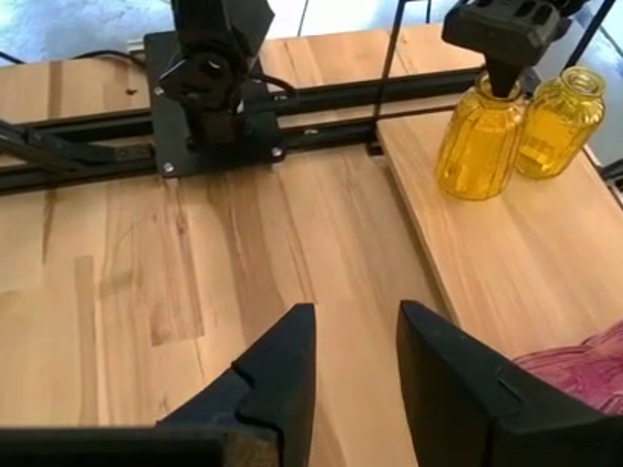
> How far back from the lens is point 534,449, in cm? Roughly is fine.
5
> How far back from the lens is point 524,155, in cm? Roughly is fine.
47
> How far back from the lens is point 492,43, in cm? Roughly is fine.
27
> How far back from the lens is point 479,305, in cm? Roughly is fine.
40
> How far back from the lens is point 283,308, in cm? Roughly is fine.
43
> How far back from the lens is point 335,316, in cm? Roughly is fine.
43
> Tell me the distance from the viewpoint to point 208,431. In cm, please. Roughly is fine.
4
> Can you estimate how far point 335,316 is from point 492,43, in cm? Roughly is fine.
25
